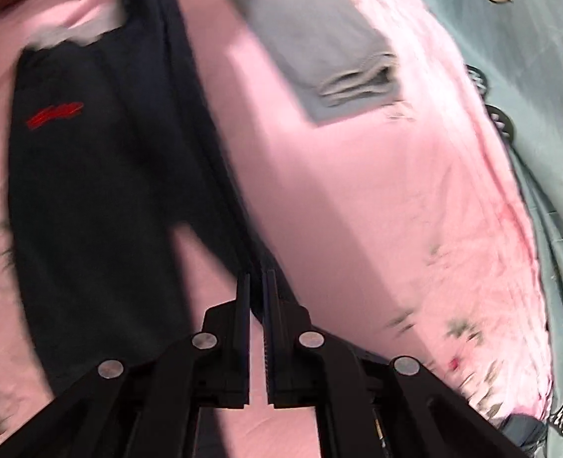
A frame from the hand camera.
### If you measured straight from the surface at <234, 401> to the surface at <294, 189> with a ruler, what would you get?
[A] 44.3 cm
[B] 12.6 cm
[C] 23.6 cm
[C]

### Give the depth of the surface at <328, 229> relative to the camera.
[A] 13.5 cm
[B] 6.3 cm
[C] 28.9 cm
[C]

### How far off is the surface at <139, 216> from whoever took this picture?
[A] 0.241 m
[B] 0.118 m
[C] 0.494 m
[A]

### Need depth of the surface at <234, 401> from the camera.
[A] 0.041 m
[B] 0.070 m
[B]

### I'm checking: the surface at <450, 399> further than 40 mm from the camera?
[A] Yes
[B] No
[A]

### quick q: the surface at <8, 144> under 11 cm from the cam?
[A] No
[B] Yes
[A]

